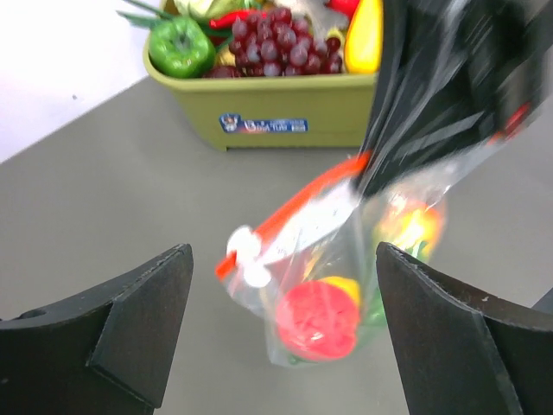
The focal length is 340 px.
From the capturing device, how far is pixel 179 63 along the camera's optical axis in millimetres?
401

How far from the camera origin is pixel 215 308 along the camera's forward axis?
0.440 m

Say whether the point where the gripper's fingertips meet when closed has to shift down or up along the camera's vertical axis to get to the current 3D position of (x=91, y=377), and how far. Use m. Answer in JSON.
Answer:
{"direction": "down", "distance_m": 0.018}

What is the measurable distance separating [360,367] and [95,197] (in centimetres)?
46.7

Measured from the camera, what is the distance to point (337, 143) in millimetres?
491

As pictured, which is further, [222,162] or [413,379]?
[222,162]

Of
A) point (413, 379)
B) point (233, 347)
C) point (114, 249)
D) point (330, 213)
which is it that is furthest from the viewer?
point (114, 249)

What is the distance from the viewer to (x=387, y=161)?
0.193m

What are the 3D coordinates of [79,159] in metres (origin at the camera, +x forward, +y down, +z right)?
(0.582, -0.085, -0.351)

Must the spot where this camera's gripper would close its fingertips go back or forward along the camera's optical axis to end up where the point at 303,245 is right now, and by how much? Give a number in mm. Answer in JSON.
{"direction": "forward", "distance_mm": 65}

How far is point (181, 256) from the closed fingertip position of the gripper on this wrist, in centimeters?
4.4

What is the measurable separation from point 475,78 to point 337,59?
27.7cm

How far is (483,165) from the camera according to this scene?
1.579ft

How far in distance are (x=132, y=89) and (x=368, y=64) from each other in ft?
1.548

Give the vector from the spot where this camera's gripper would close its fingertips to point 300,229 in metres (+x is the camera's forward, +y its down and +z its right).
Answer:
(0.062, -0.006, 0.011)

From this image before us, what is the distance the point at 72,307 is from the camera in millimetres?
77

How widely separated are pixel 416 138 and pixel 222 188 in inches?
14.56

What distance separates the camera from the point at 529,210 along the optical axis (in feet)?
1.458

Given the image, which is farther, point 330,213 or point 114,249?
point 114,249

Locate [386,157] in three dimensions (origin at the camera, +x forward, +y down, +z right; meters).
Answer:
(0.191, -0.028, 0.060)

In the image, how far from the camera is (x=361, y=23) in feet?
1.226

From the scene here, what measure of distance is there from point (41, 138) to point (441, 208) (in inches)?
27.29

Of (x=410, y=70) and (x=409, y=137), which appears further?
(x=409, y=137)

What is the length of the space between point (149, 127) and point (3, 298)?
34.0cm

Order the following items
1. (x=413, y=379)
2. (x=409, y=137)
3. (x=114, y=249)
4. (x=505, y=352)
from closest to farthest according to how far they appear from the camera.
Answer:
(x=505, y=352)
(x=413, y=379)
(x=409, y=137)
(x=114, y=249)

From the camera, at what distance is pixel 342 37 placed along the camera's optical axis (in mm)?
401

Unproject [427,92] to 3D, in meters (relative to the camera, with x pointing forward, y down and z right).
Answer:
(0.155, -0.053, 0.068)
